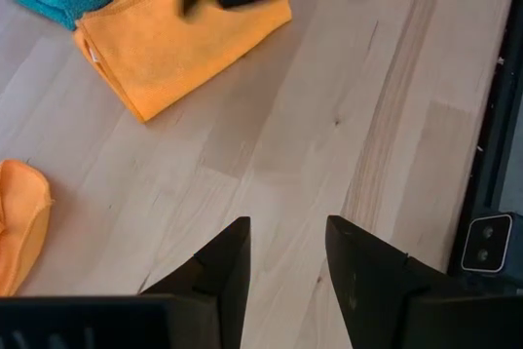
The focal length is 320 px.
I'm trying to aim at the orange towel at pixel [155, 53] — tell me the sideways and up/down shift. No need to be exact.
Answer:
11 centimeters to the left; 7 centimeters up
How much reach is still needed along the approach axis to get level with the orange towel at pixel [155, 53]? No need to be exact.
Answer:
24 centimeters
